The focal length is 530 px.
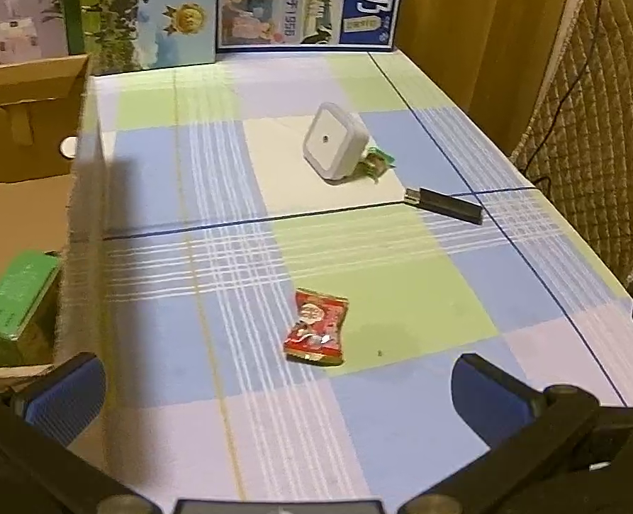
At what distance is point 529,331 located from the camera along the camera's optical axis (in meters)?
0.421

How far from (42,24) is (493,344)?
64.1 cm

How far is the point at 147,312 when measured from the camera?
0.394 metres

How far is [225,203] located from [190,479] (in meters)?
0.275

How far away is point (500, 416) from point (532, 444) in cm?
3.3

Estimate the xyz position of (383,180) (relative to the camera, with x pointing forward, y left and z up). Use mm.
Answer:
(552, -71, 80)

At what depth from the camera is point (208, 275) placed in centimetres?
42.9

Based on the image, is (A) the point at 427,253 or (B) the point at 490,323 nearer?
(B) the point at 490,323

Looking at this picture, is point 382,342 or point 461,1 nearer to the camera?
point 382,342

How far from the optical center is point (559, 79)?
96.9 cm

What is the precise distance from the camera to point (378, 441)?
338 mm

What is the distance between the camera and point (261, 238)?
469 mm

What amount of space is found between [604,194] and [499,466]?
100.8 centimetres

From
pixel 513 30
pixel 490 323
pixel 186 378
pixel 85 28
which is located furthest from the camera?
pixel 513 30

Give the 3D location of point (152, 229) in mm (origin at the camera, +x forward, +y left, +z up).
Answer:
(461, 147, 24)

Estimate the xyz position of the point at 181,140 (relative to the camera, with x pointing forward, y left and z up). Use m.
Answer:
(0.564, 0.149, 0.130)

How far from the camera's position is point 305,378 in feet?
1.210

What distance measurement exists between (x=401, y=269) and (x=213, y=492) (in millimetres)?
252

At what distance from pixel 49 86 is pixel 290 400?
346 millimetres

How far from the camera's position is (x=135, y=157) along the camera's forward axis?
0.534 metres

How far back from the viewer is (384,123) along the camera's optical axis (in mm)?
638

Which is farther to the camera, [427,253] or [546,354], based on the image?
[427,253]

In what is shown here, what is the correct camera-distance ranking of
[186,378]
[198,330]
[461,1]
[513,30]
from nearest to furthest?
[186,378] → [198,330] → [461,1] → [513,30]
